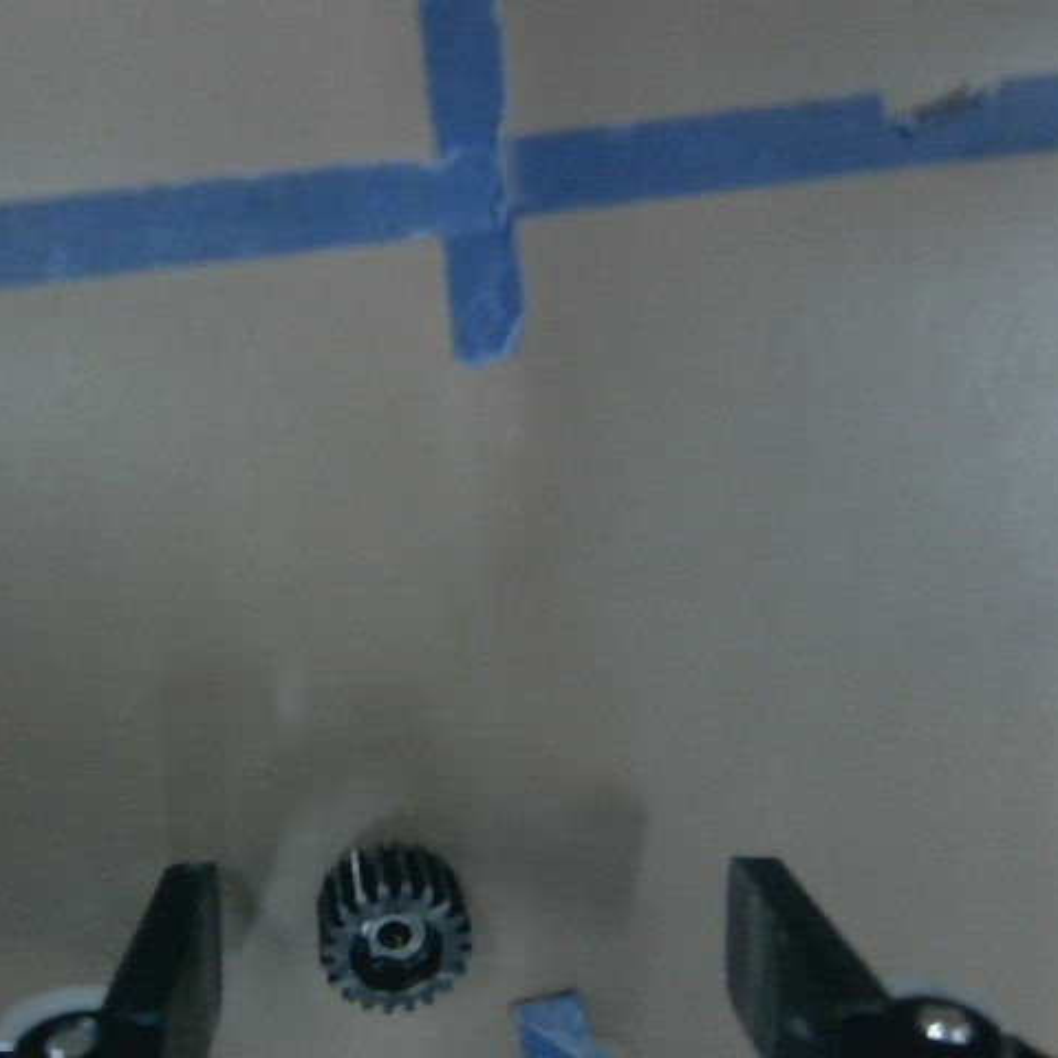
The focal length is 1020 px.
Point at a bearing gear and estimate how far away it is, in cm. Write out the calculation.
Pixel: (395, 931)
Endpoints: (394, 845), (394, 1010)
Size in the image = 1010 - 845 = 165 px
Real size ~ 2.4 cm
Distance = focal length * real size / size in the image = 1020 * 2.4 / 165 = 14.8 cm
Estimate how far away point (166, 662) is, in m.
0.141
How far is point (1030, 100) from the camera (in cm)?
13.4
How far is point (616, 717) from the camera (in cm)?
15.2
